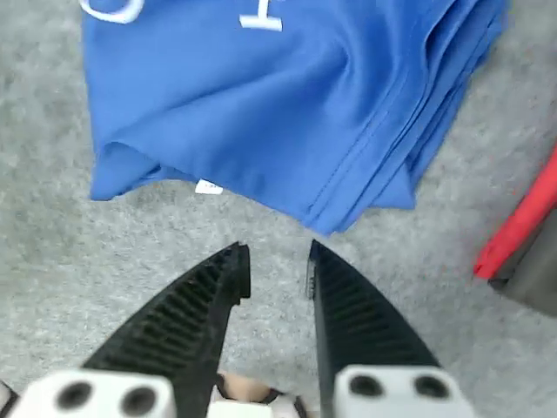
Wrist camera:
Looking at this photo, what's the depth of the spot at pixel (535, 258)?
0.206 m
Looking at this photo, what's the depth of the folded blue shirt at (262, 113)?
0.185 m
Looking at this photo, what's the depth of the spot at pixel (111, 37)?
0.182 m
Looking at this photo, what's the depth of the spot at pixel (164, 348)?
0.088 m
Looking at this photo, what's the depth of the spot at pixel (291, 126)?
0.192 m
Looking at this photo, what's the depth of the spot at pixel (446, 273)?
0.238 m
